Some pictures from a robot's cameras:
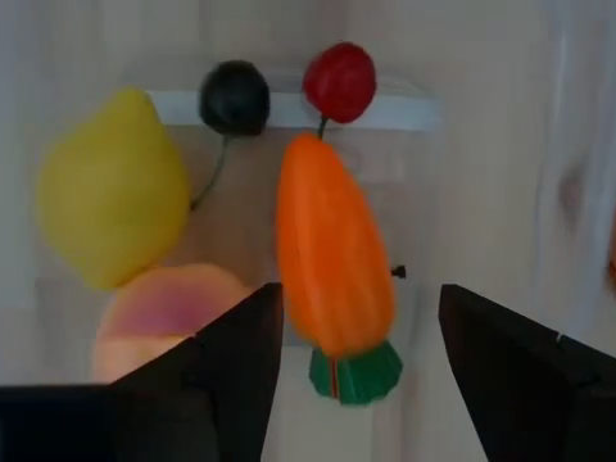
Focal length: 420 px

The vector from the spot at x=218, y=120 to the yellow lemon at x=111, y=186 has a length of 3.8cm.
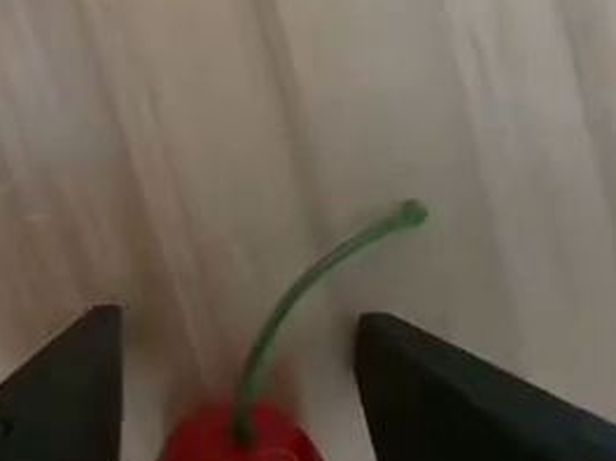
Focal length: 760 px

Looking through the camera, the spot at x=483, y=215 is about 11.3cm away.
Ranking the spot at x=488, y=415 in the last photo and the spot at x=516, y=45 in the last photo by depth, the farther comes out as the spot at x=516, y=45 in the last photo.
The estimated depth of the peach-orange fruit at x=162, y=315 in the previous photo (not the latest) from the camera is 12.1cm.
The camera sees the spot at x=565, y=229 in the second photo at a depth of 11.4cm.
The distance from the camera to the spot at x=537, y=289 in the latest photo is 11.6cm.
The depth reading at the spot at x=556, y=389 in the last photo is 11.9cm.
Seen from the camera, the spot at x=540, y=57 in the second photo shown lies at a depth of 10.9cm.
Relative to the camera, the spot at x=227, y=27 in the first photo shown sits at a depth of 14.0cm.
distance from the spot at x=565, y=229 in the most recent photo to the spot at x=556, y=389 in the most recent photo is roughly 2.4cm
